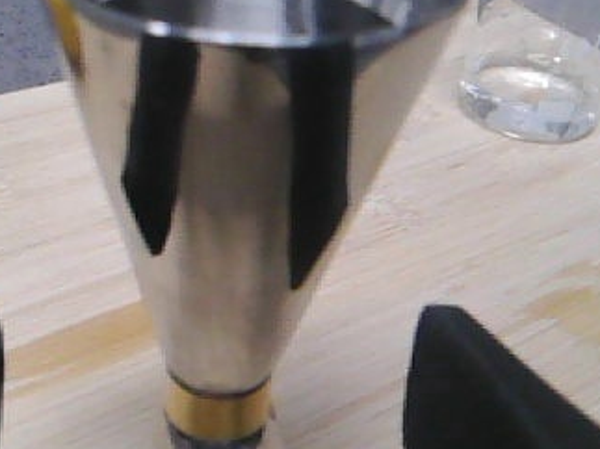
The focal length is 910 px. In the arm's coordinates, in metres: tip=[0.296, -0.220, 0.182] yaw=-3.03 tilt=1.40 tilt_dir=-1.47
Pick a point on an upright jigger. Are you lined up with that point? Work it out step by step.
Upright jigger: at (240, 199)
Going straight down, the gripper lands at: (205, 394)
Offset right in the image ≈ -0.001 m
Offset up in the image ≈ -0.014 m (as if seen from straight overhead; perspective puts the point's pixel above the landing spot)
Image right, in the arm's axes = (cos(yaw), sin(yaw)) = (cos(-3.03), sin(-3.03)) = (-0.994, -0.111)
Image up, in the arm's axes = (-sin(yaw), cos(yaw)) = (0.111, -0.994)
Move = offset right · image right + offset up · image up = -0.001 · (-0.994, -0.111) + (-0.014) · (0.111, -0.994) = (-0.001, 0.014) m
New position = tip + move = (0.296, -0.220) + (-0.001, 0.014) = (0.295, -0.206) m
Distance to move = √((-0.001)² + 0.014²) = 0.014 m
Lined up (within 0.02 m)? 0.014 < 0.02, so yes
